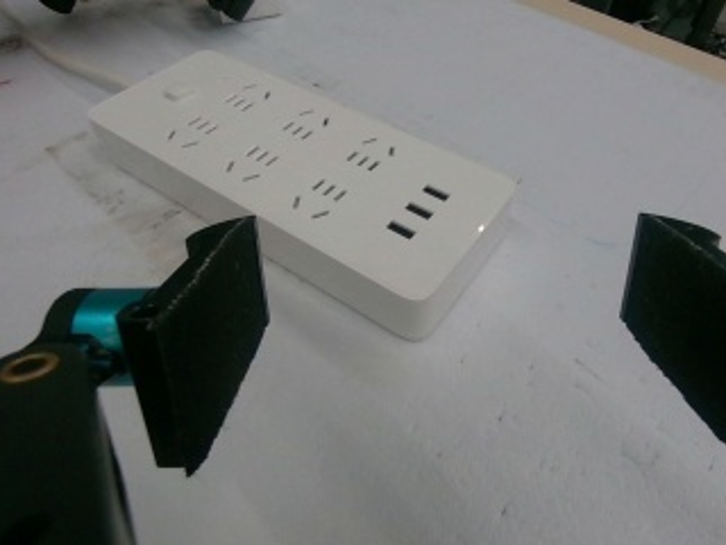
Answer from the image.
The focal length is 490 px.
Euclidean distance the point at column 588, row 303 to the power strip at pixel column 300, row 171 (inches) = 5.8
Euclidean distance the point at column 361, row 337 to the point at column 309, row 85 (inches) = 7.9
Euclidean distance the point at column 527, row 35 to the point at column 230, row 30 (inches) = 9.1
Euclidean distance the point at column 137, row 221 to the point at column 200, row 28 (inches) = 8.2
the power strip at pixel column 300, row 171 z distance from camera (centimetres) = 23.5
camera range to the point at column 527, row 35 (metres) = 0.374
